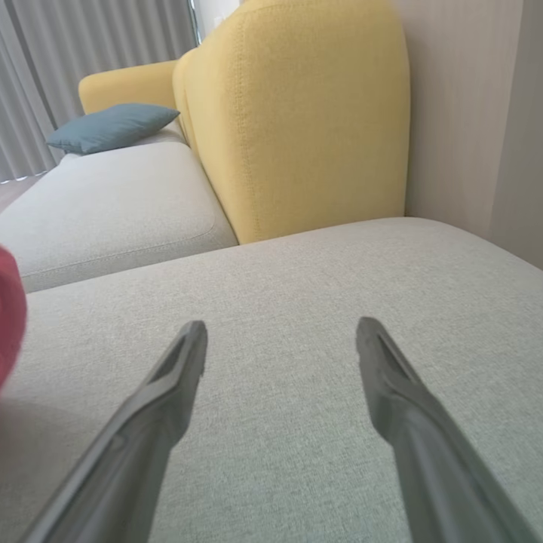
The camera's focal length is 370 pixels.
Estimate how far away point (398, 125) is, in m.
0.601
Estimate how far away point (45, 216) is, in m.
0.773
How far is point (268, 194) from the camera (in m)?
0.611
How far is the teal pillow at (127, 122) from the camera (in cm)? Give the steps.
Physical size ~ 54.6 cm
Edge pixels: (56, 147), (171, 108)
Apparent size = sqrt((171 - 56)**2 + (147 - 108)**2) = 121 px
Depth = focal length * physical size / apparent size = 370 * 54.6 / 121 = 167.0 cm
